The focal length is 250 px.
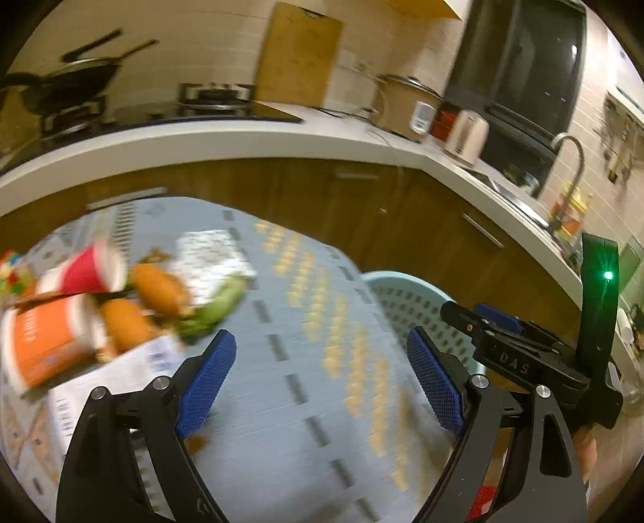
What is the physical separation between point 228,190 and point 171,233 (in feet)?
0.57

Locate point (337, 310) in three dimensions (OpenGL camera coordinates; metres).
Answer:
(0.016, -0.046, -0.257)

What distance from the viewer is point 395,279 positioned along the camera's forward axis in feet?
1.45

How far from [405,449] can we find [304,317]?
6.26 inches

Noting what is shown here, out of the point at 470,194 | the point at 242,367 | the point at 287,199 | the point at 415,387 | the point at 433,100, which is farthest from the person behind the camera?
the point at 433,100

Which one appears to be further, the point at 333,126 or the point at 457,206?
the point at 457,206

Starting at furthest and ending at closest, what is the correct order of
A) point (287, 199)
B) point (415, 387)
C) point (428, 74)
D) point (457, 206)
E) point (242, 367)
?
1. point (428, 74)
2. point (457, 206)
3. point (287, 199)
4. point (415, 387)
5. point (242, 367)

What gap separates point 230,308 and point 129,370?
0.12 m

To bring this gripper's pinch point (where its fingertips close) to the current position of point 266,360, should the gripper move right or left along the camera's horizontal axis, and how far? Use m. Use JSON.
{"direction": "left", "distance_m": 0.047}

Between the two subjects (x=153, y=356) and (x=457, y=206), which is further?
(x=457, y=206)

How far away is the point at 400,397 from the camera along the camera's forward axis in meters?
0.20

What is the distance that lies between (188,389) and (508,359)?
16.0 centimetres

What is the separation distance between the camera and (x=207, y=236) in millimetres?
243

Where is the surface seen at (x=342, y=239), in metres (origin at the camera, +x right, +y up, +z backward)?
(0.061, 0.080, -0.722)

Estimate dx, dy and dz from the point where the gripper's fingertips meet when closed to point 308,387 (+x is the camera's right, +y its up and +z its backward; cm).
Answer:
(-1.0, -6.5, -5.6)

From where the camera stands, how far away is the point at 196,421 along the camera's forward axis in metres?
0.07

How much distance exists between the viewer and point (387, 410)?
0.19 m

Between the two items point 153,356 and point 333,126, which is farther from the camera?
point 333,126

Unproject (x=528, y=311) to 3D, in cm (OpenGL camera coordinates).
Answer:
(55.2, -12.0, -48.4)

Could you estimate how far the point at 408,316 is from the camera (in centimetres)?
47.5

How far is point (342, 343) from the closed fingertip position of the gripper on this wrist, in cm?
10.6

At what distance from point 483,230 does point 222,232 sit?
0.62 m

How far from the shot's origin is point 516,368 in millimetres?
101

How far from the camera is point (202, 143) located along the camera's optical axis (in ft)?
1.04

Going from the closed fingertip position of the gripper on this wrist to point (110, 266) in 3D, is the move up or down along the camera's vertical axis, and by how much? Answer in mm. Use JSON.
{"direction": "up", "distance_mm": 35}

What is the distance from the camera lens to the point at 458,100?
962 millimetres

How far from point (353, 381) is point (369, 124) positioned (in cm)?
89.2
